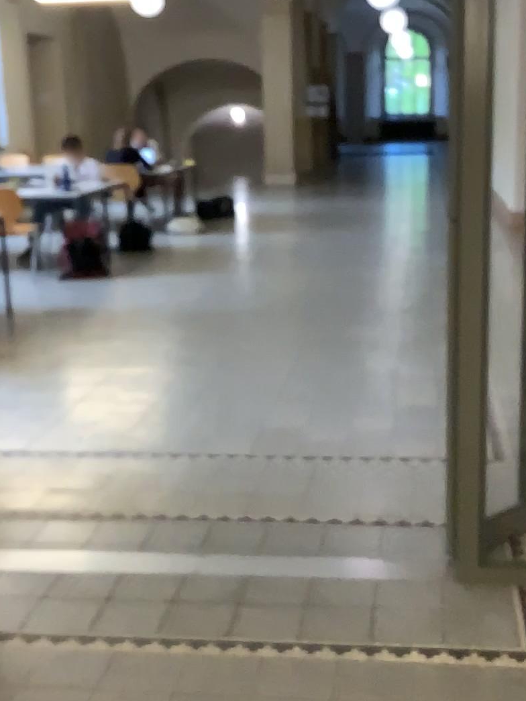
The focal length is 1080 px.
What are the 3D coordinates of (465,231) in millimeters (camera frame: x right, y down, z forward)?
(595, -349, 3158)

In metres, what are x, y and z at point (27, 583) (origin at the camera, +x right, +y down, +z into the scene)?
(-0.74, 0.73, 3.41)

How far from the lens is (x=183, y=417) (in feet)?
16.4

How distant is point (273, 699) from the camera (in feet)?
8.91

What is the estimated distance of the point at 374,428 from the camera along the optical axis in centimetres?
480

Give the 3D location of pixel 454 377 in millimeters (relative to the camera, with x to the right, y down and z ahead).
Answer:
(585, 83, 3268)

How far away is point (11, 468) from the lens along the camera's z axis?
14.5ft

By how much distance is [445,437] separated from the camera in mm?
3363

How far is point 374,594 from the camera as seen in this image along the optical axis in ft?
10.7

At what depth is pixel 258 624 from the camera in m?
3.11

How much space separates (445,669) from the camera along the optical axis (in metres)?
2.83

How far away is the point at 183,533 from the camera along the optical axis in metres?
3.78
